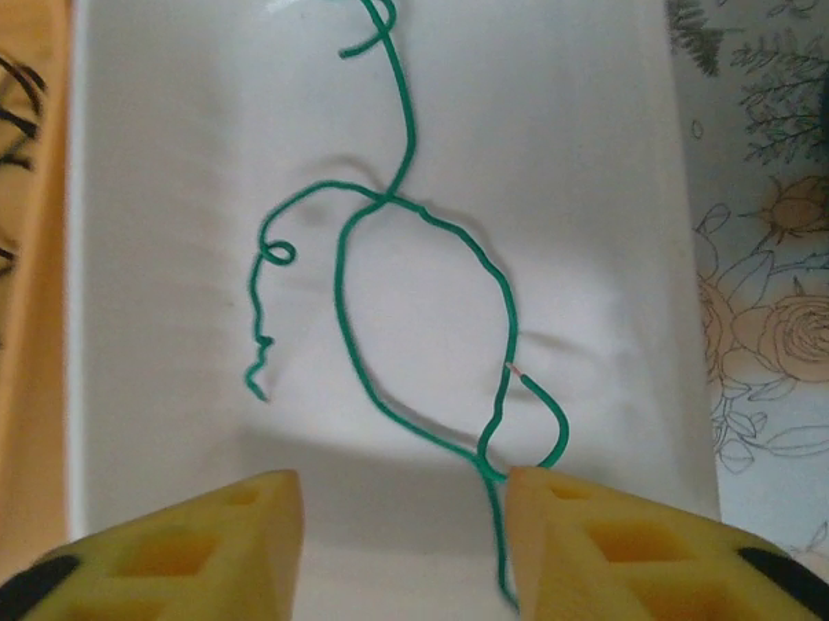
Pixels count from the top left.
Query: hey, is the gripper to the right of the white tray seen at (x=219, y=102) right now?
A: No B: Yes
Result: B
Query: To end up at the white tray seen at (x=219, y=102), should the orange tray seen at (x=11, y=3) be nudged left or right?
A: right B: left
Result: A
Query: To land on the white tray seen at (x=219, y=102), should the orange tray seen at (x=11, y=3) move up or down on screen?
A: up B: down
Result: B
